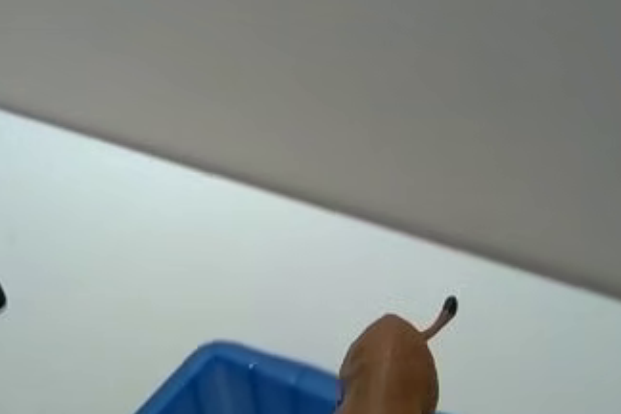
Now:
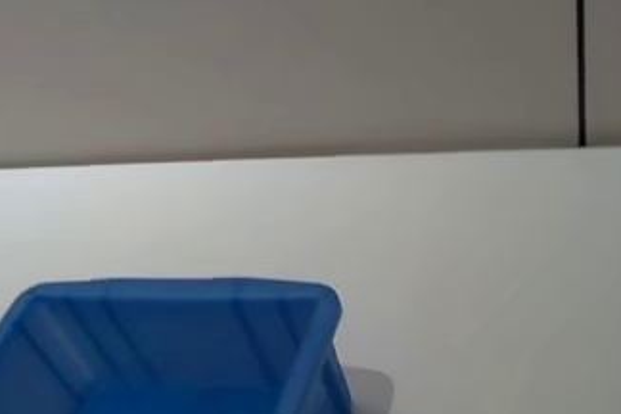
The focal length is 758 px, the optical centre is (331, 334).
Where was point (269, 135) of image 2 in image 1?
[467, 225]
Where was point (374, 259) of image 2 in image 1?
[562, 412]
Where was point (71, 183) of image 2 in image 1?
[241, 201]
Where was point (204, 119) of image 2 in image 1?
[403, 187]
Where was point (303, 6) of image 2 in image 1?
[567, 120]
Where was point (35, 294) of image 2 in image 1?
[216, 352]
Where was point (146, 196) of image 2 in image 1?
[320, 246]
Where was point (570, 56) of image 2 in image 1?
out of view
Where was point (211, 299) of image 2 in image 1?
out of view
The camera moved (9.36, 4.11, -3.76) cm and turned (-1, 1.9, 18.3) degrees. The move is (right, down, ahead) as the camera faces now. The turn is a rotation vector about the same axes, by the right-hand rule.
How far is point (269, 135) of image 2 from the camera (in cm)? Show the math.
Same point in image 1: (467, 225)
Lens distortion: small
Corrected for the turn = (467, 225) rotated by (1, -1.9, -18.3) degrees = (399, 179)
Parallax in x = 399 - 269 = 130 px
Pixels from centre = 399 - 331 = 68 px
Depth = (focal length * move right - pixels from centre * move ahead) / parallax = (758 * 9.36 - 68 * (-3.76)) / 130 = (7094.88 - (-255.68)) / 130 = 7350.56 / 130 = 56.5 cm
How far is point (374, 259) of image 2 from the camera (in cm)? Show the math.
Same point in image 1: (562, 412)
Lens distortion: small
Corrected for the turn = (562, 412) rotated by (1, -1.9, -18.3) degrees = (546, 327)
Parallax in x = 546 - 374 = 172 px
Pixels from centre = 546 - 331 = 215 px
Depth = (focal length * move right - pixels from centre * move ahead) / parallax = (758 * 9.36 - 215 * (-3.76)) / 172 = (7094.88 - (-808.4)) / 172 = 7903.28 / 172 = 45.9 cm
